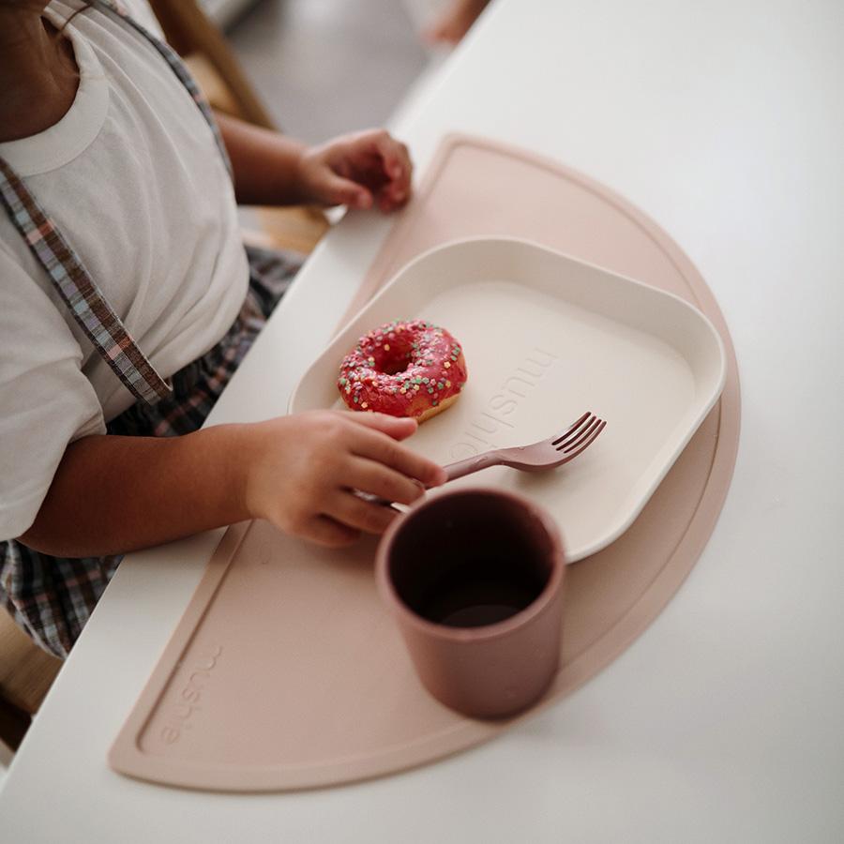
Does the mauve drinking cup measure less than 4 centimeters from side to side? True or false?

false

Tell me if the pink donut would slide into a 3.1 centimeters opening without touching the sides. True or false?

false

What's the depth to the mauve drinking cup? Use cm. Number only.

58

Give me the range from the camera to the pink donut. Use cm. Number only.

72

